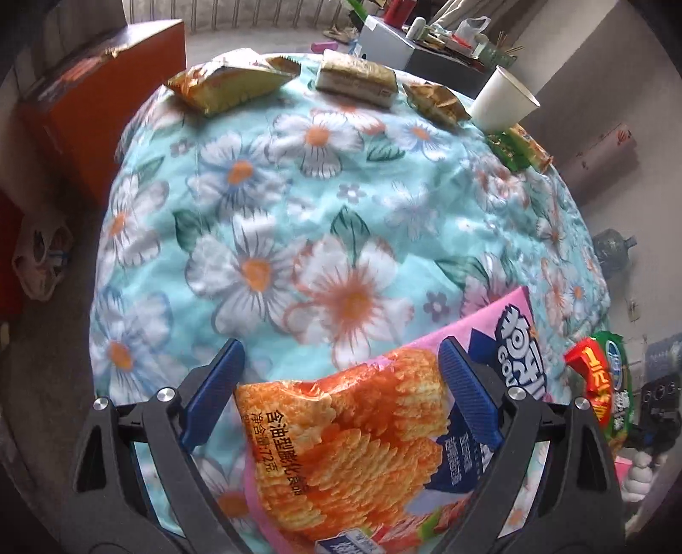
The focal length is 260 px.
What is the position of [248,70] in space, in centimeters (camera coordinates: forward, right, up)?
(15.1, -7.4, 15.7)

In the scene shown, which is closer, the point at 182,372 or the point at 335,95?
the point at 182,372

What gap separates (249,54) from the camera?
167 mm

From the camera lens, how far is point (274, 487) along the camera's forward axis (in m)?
0.08

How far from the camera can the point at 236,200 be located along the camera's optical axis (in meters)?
0.14

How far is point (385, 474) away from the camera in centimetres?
8.5

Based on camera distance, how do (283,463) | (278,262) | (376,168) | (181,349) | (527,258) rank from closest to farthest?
(283,463) < (181,349) < (278,262) < (376,168) < (527,258)

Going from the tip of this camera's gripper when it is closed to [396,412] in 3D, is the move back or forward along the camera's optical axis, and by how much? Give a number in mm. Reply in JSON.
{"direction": "back", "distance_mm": 37}

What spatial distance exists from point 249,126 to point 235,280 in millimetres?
111

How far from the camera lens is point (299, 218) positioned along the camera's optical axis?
5.61 inches

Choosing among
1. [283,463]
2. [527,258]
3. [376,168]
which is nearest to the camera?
[283,463]

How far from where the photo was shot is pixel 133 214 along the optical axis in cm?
11.4

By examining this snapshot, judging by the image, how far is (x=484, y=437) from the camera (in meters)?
0.06

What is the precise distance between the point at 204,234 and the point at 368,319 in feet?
0.32

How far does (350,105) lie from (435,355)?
0.20m

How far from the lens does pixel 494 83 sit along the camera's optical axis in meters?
0.21

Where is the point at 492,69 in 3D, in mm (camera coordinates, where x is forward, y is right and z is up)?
(765, 671, 903)

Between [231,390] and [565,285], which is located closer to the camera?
[231,390]

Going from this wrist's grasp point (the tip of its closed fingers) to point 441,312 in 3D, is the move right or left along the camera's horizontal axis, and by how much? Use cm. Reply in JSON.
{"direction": "right", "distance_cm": 5.7}

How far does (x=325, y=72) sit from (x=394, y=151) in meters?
0.10

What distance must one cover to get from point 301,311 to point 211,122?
0.15 meters

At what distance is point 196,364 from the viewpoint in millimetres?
103

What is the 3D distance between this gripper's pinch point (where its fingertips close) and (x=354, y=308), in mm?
17

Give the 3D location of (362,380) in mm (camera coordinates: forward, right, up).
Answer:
(96, 7, -43)

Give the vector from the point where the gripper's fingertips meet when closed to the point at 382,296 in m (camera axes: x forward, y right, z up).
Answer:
(0.008, 0.021, 0.021)

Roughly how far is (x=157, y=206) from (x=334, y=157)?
0.379ft
